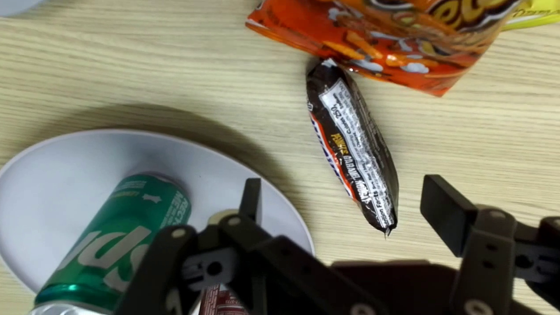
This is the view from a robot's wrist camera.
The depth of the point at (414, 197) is 25 cm.
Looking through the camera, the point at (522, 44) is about 18 cm away.
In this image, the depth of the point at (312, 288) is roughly 8 cm.
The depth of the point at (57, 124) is 22 cm.
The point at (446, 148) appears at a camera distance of 22 cm.
